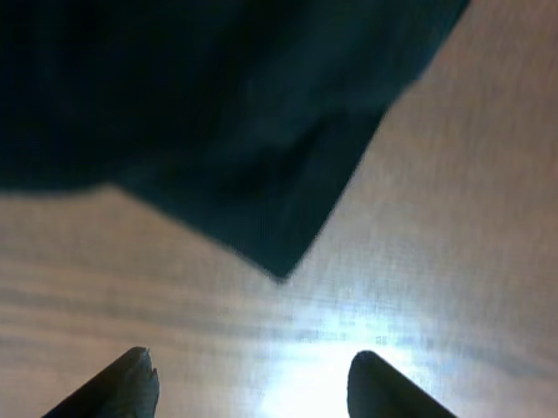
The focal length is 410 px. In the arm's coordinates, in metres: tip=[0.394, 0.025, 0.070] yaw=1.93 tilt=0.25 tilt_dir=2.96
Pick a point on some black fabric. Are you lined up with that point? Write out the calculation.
Black fabric: pixel (207, 103)
Going straight down, the gripper lands at: (228, 265)
Gap right in the picture: about -0.008 m
Gap up in the picture: about 0.065 m
Picture right, in the arm's axes = (cos(yaw), sin(yaw)) = (cos(1.93), sin(1.93)) = (-0.352, 0.936)
Picture up, in the arm's axes = (-sin(yaw), cos(yaw)) = (-0.936, -0.352)
Move = gap right * picture right + gap up * picture up = -0.008 * (-0.352, 0.936) + 0.065 * (-0.936, -0.352) = (-0.058, -0.030) m
New position = tip + move = (0.394, 0.025) + (-0.058, -0.030) = (0.336, -0.005) m
Length of the move = sqrt((-0.058)^2 + (-0.030)^2) = 0.065 m
Lined up (within 0.02 m)? 0.065 >= 0.02, so no
